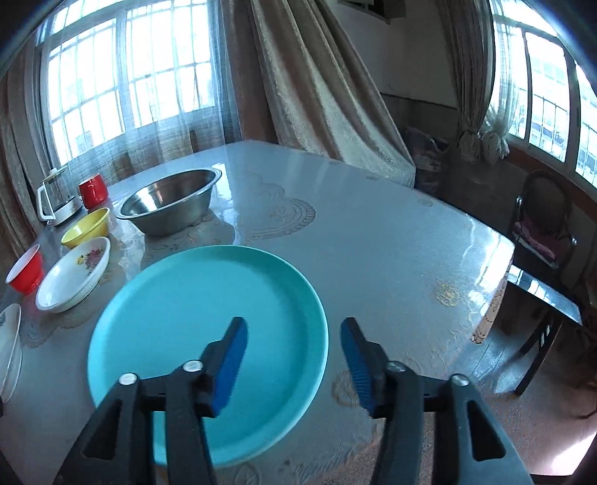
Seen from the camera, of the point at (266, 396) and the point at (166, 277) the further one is the point at (166, 277).
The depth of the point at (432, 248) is 230 millimeters.
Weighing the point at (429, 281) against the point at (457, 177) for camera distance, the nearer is the point at (429, 281).
